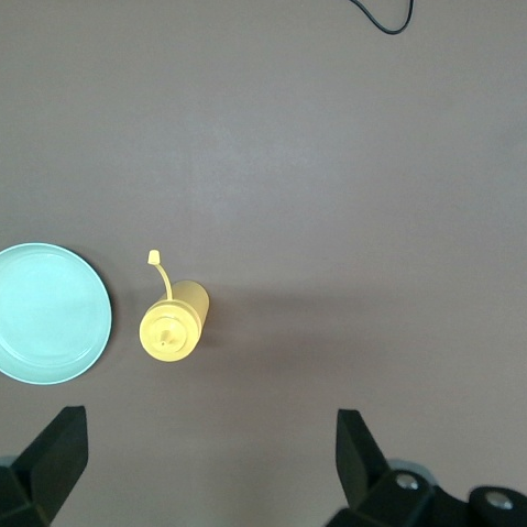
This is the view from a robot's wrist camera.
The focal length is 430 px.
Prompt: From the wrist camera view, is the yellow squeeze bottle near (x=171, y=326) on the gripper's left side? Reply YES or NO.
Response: YES

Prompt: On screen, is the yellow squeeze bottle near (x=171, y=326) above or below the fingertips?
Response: above

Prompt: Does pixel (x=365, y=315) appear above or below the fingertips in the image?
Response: above

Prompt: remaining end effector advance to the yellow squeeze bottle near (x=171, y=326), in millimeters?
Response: about 268mm

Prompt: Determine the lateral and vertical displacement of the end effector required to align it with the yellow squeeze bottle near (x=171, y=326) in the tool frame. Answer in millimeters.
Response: left 61mm, down 34mm

